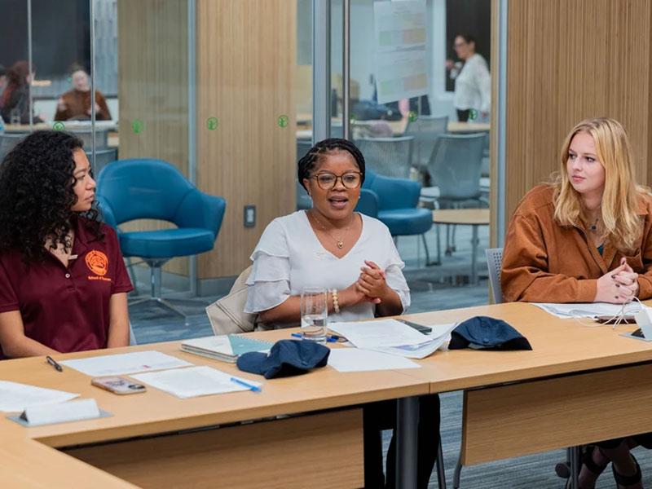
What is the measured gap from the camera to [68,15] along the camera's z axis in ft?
18.4

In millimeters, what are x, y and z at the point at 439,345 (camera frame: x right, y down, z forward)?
(316, 280, 2859)

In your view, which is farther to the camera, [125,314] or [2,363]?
[125,314]

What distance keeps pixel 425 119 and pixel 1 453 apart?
4.97 m

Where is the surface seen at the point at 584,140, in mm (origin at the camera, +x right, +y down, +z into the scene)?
(954, -383, 3787)

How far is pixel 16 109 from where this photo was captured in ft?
18.1

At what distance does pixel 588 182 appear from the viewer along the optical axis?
12.3ft

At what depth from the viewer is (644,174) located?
525cm

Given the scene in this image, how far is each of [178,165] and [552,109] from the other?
2195mm

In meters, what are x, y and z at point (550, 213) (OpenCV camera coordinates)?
(0.83, -0.11, 3.80)

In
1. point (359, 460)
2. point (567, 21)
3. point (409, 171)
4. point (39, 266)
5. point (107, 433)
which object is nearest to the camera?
point (107, 433)

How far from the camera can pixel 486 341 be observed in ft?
9.46

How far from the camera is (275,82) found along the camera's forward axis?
20.4ft

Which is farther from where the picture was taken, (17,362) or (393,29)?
(393,29)

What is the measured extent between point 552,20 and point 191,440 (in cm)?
401

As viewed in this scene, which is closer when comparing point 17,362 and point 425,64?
point 17,362

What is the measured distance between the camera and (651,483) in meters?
3.92

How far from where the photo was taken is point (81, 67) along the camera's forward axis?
567 centimetres

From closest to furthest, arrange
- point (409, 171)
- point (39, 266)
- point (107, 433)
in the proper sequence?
point (107, 433), point (39, 266), point (409, 171)

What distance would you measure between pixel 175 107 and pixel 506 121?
6.44 feet

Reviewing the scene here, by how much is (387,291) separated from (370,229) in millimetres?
300

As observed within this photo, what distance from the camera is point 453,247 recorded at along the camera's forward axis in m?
7.14

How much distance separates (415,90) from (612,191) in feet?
9.61
